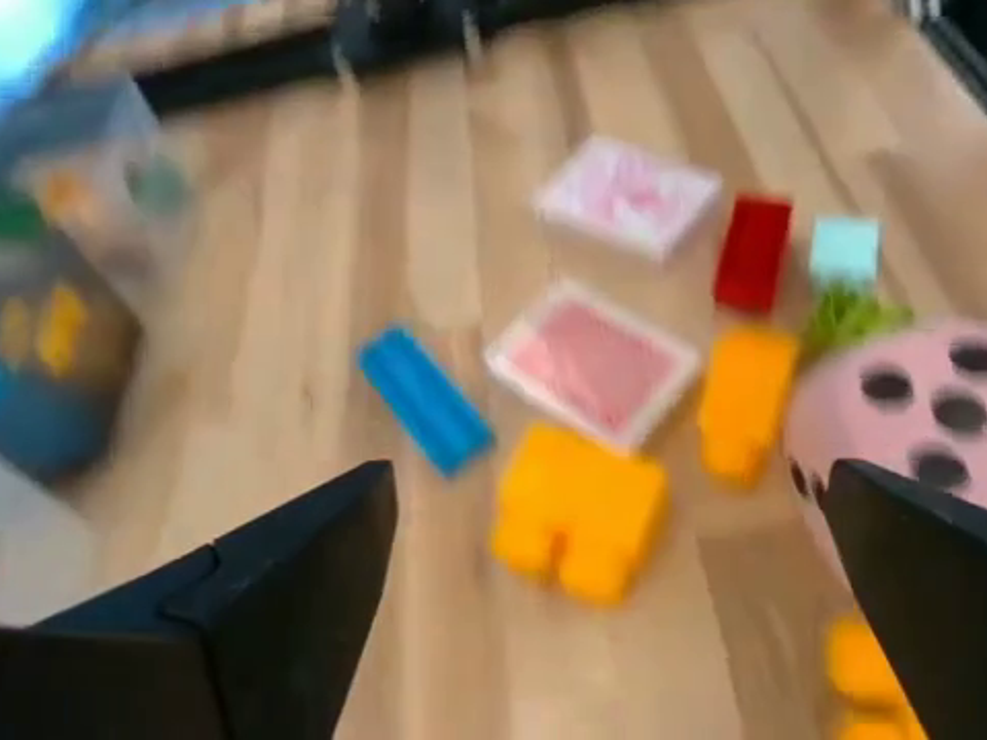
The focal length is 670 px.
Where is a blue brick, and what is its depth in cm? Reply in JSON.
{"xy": [445, 424], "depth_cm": 33.3}
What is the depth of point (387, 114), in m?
0.512
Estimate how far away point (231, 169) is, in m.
0.509
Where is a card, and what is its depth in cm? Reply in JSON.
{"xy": [601, 368], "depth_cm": 34.6}
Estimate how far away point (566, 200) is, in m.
0.400
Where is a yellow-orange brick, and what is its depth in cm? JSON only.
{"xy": [582, 494], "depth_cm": 27.5}
